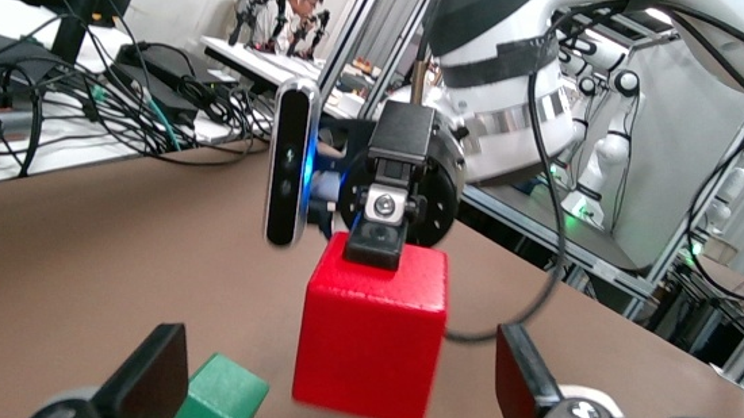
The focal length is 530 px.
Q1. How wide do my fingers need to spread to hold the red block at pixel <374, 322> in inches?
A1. 2.6

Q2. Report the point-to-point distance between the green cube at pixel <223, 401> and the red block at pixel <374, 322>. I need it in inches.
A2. 7.1

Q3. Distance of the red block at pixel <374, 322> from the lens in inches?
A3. 9.5

